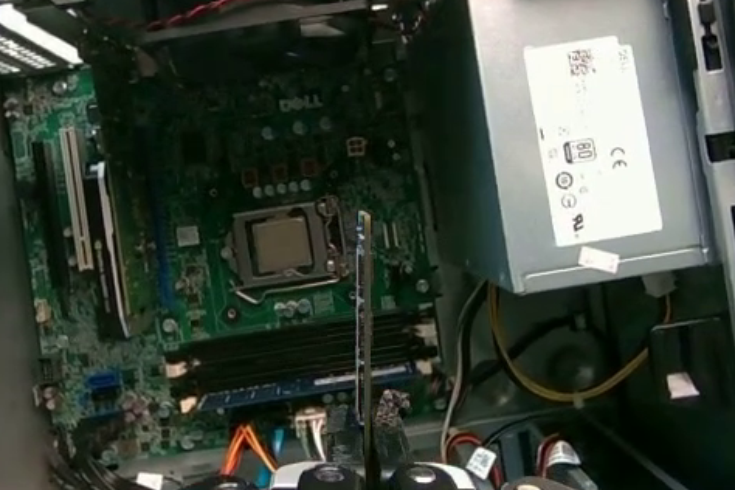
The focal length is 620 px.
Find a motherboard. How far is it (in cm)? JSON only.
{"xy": [191, 200], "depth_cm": 37.7}
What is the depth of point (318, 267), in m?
0.372
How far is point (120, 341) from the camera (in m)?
0.374
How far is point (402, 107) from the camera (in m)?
0.380
